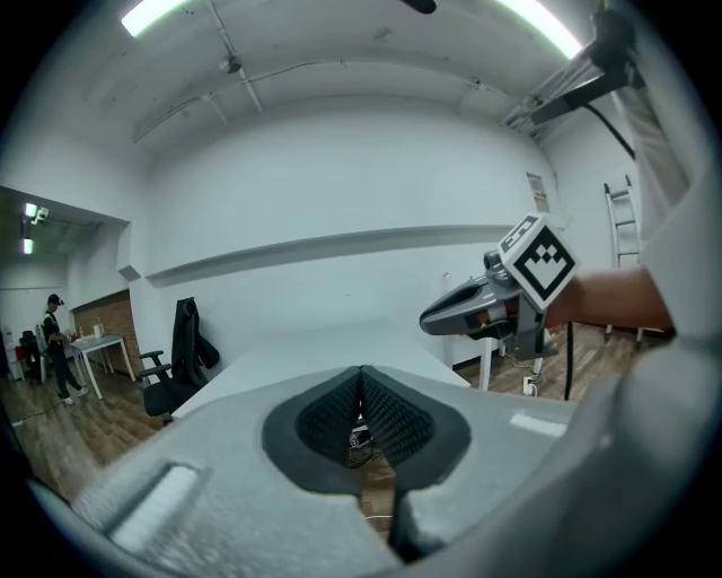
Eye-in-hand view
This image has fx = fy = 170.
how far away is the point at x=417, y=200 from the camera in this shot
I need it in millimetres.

Approximately 1338 mm.

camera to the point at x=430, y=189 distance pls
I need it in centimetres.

Around 134.2 cm.

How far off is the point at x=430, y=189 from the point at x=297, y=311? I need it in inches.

Straight line: 63.6 in.

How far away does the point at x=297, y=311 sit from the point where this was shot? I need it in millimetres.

1451 mm.

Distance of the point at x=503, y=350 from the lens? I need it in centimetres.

161.8 cm, roughly.

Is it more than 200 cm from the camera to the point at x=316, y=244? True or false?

false

